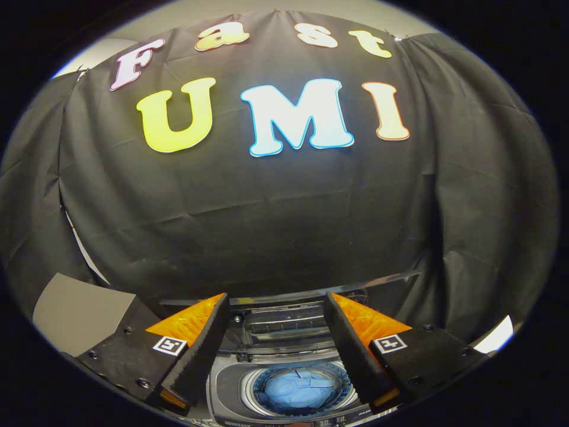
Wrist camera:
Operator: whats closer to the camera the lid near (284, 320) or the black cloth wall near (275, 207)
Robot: The lid
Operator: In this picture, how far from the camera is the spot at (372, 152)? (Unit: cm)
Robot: 64.6 centimetres
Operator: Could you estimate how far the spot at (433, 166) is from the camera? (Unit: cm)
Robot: 63.5 centimetres
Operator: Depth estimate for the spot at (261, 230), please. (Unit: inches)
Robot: 28.6 inches
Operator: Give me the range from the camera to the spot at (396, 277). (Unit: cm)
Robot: 21.4 centimetres
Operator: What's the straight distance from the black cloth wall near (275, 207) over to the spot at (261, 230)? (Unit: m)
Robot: 0.115 metres
